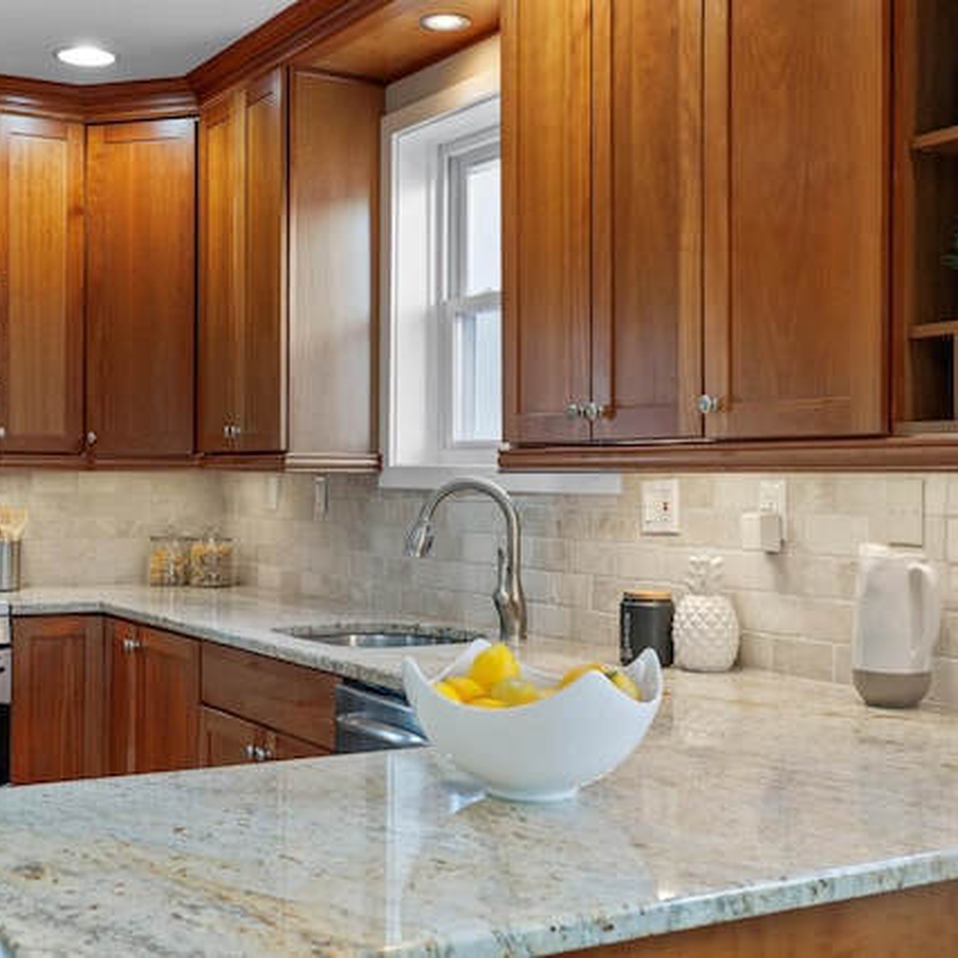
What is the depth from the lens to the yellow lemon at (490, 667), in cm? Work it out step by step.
Opposite edges: (469, 678), (514, 655)
True span parallel to the image plane ≈ 6.3 cm
Span in pixels = sqrt((514 - 469)^2 + (678 - 655)^2) = 51 px
Focal length ≈ 1320 px
Distance = focal length * true span / span in pixels = 1320 * 6.3 / 51 = 163.1 cm
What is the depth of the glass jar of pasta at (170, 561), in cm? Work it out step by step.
Opposite edges: (167, 536), (167, 586)
True span parallel to the image plane ≈ 17.1 cm
Span in pixels = 586 - 536 = 50 px
Distance = focal length * true span / span in pixels = 1320 * 17.1 / 50 = 451.4 cm
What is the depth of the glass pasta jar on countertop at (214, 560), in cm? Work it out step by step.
Opposite edges: (211, 534), (211, 587)
True span parallel to the image plane ≈ 18.0 cm
Span in pixels = 587 - 534 = 53 px
Distance = focal length * true span / span in pixels = 1320 * 18.0 / 53 = 448.3 cm
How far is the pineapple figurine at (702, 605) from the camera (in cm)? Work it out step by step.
Opposite edges: (706, 553), (706, 672)
True span parallel to the image plane ≈ 23.4 cm
Span in pixels = 672 - 553 = 119 px
Distance = focal length * true span / span in pixels = 1320 * 23.4 / 119 = 259.6 cm
